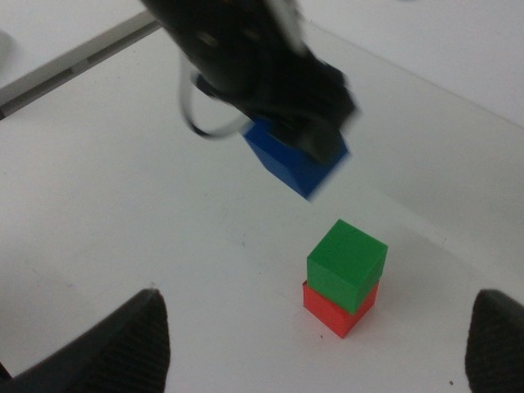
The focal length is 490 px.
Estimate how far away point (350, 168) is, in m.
0.591
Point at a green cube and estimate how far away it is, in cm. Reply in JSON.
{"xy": [346, 260], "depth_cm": 40.2}
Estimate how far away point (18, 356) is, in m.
0.469
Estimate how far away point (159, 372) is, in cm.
11.1
